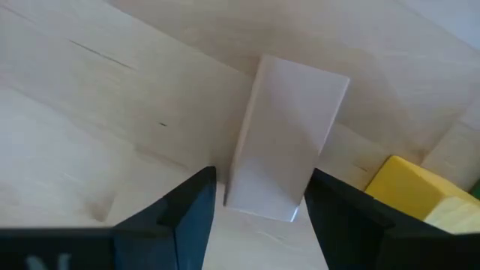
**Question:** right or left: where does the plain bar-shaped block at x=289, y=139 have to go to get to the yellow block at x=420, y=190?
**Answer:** Right.

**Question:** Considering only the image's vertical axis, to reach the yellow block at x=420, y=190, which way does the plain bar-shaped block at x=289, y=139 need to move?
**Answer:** Down.

